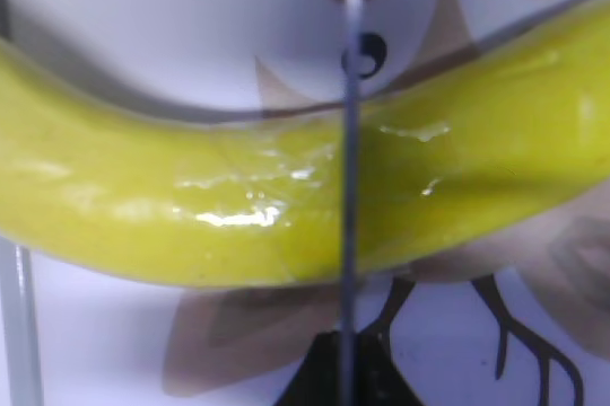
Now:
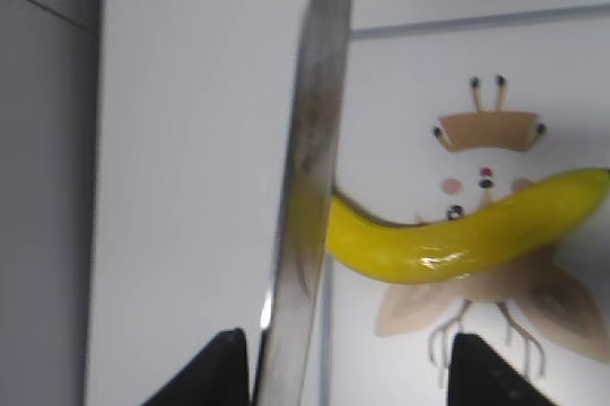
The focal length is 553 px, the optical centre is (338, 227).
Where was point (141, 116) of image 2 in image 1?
out of view
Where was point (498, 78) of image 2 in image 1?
out of view
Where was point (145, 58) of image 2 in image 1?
out of view
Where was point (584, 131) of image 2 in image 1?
out of view
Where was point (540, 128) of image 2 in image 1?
out of view
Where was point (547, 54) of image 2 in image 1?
out of view
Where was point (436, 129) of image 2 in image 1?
out of view
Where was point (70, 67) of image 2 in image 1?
out of view
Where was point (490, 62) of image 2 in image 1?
out of view
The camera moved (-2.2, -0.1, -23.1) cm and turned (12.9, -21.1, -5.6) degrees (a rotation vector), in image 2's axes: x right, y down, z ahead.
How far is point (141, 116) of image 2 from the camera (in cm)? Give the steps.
In image 1: out of view, so can't triangulate
Estimated depth ≈ 44.2 cm
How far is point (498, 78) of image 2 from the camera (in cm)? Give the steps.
In image 1: out of view, so can't triangulate
Estimated depth ≈ 34.6 cm
